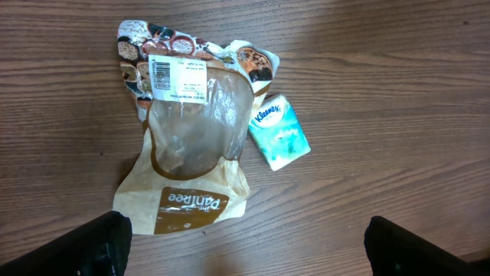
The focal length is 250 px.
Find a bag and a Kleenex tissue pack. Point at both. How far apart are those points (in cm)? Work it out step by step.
Bag: pixel (197, 83), depth ≈ 22.1 cm
Kleenex tissue pack: pixel (274, 127), depth ≈ 27.3 cm
Offset in the image plane ≈ 8.2 cm
Depth offset = 27.3 - 22.1 = 5.2 cm
Straight-line distance = √(offset in the image plane² + depth offset²) = √(8.2² + 5.2²) = 9.7 cm
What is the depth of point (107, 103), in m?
0.26
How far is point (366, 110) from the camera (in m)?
0.33
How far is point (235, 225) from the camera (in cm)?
32.8
